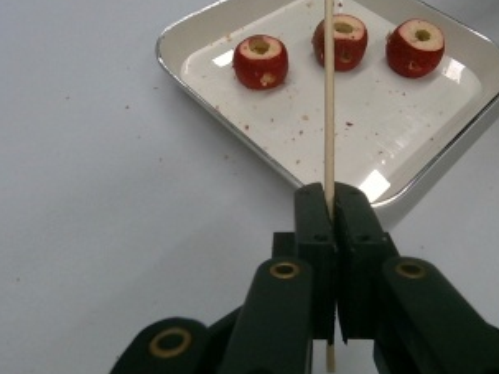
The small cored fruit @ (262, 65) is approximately 28 mm in width.
